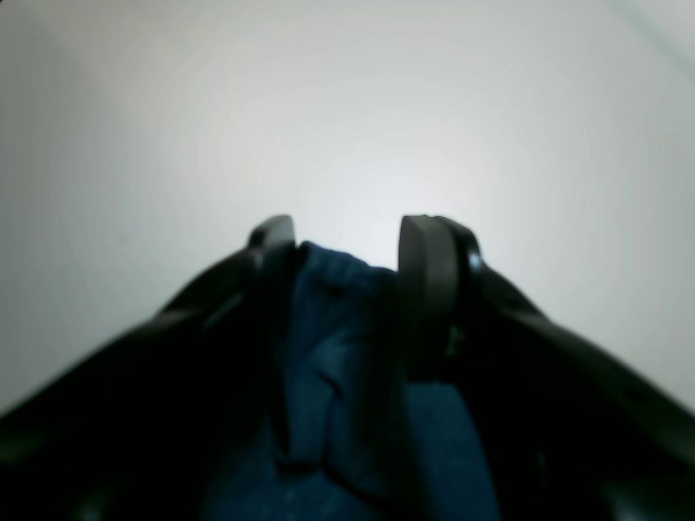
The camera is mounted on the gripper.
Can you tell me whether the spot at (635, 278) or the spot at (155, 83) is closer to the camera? the spot at (635, 278)
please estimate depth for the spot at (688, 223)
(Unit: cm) approx. 18.8 centimeters
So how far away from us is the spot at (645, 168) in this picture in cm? approx. 20.0 centimeters
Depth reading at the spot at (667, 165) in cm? approx. 20.0 centimeters
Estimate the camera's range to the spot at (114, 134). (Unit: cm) approx. 20.0 centimeters
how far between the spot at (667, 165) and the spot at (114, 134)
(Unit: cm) approx. 28.4 centimeters
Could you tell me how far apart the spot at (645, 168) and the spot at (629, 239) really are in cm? approx. 4.5 centimeters
